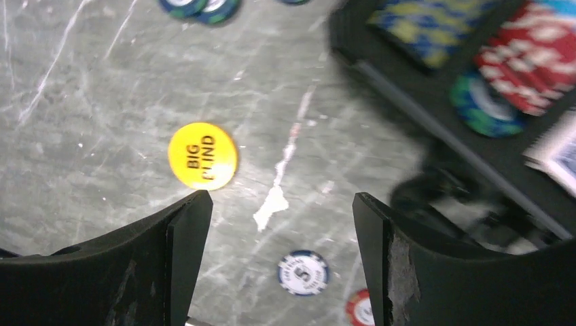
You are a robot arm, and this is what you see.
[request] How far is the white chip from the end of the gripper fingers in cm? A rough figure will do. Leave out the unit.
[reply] 11
